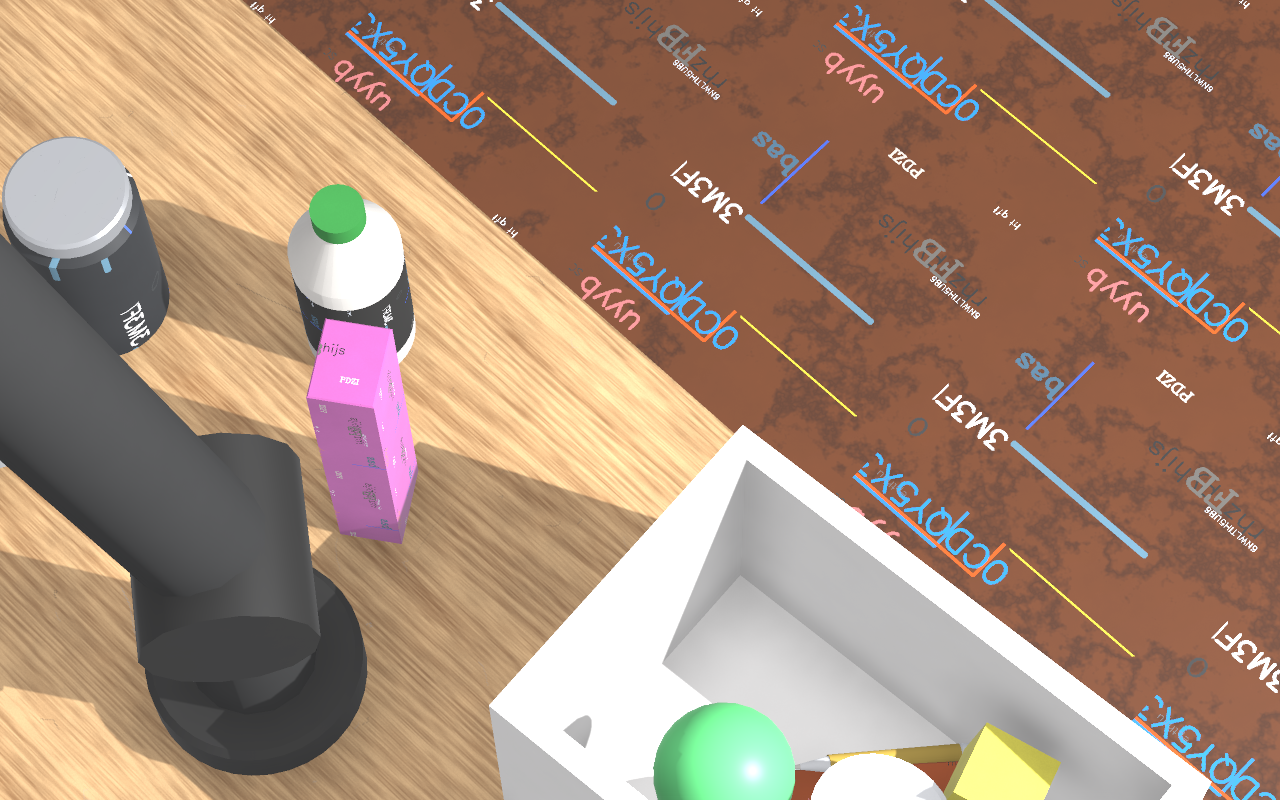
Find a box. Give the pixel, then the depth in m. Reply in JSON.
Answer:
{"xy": [363, 430], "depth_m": 1.704}

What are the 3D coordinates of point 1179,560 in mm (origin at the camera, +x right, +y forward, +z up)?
(436, 2636, -130)

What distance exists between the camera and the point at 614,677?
1746 millimetres

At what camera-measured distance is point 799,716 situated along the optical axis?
180.2cm

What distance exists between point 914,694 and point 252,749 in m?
0.361

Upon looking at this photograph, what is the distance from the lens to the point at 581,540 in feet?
6.067

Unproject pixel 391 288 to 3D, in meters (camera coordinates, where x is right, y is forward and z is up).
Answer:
(-0.138, 1.812, 0.062)

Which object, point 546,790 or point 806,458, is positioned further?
point 806,458

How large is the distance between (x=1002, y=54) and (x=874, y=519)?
45.2 cm

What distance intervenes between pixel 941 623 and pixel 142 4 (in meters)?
0.668

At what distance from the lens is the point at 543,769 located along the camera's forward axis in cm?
165.4

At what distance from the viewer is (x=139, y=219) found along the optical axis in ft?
5.913

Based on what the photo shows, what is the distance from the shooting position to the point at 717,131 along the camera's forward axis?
9.188ft

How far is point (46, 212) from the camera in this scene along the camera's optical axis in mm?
1777

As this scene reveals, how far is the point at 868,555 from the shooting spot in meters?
1.665

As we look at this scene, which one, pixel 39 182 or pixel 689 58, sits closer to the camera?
pixel 39 182

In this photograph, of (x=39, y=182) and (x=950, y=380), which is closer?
(x=39, y=182)

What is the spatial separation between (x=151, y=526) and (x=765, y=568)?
407mm
